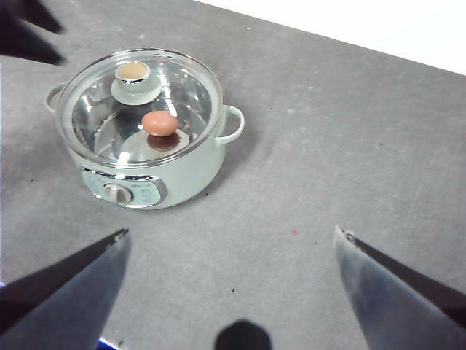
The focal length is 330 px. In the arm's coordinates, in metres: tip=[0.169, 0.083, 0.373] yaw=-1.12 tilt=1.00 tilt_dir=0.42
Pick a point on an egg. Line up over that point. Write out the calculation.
Egg: pixel (161, 122)
Where the gripper would land: below the picture
Error right in the picture ≈ -0.105 m
Error up in the picture ≈ 0.294 m
Picture right, in the arm's axes = (cos(yaw), sin(yaw)) = (cos(-1.12), sin(-1.12)) = (0.436, -0.900)
Picture up, in the arm's axes = (-sin(yaw), cos(yaw)) = (0.900, 0.436)
Move = error right × picture right + error up × picture up = -0.105 × (0.436, -0.900) + 0.294 × (0.900, 0.436) = (0.219, 0.223) m
New position = tip + move = (0.169, 0.083) + (0.219, 0.223) = (0.388, 0.306) m
Distance to move = √(0.219² + 0.223²) = 0.313 m
Lined up before the move (within 0.02 m)? 0.313 ≥ 0.02, so no
